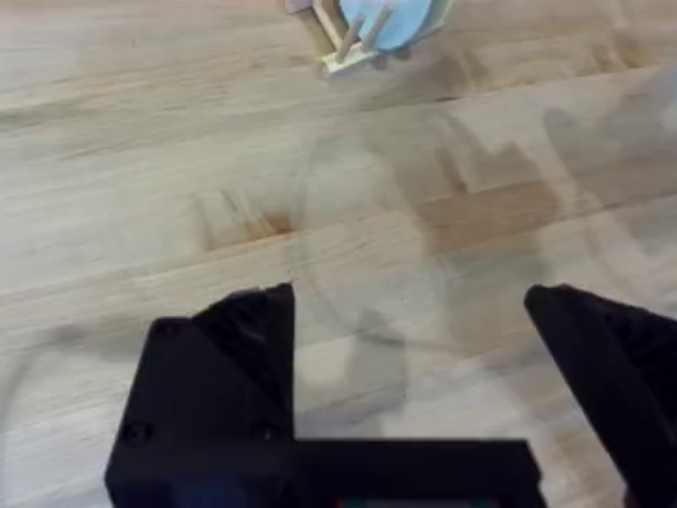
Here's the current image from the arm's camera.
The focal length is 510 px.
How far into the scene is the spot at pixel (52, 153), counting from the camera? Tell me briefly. Looks like 0.37 meters.
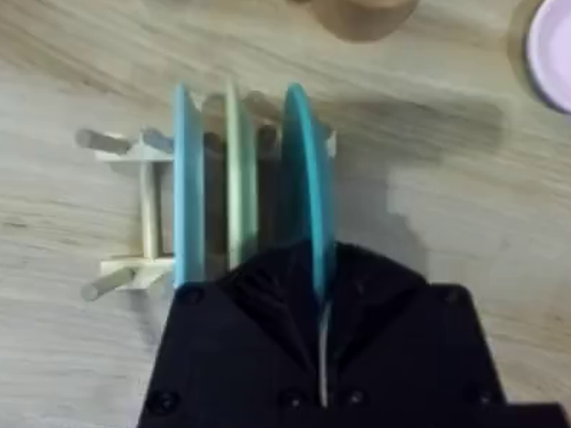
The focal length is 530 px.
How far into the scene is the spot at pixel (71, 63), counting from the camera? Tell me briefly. Looks like 0.29 meters.
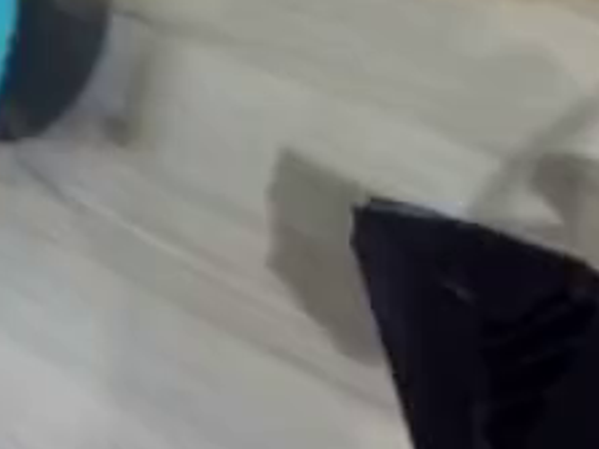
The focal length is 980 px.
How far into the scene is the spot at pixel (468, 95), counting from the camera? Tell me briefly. Looks like 0.31 meters.
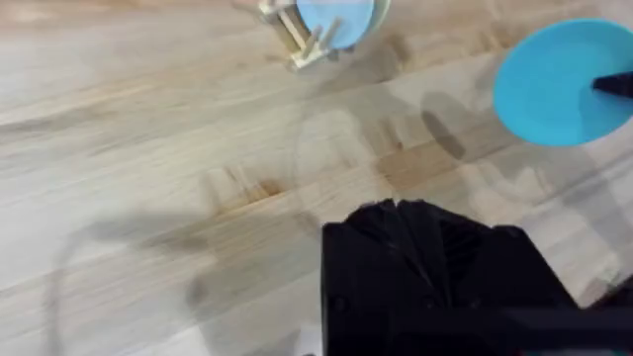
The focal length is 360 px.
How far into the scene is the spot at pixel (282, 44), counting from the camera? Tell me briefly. Looks like 0.42 meters.
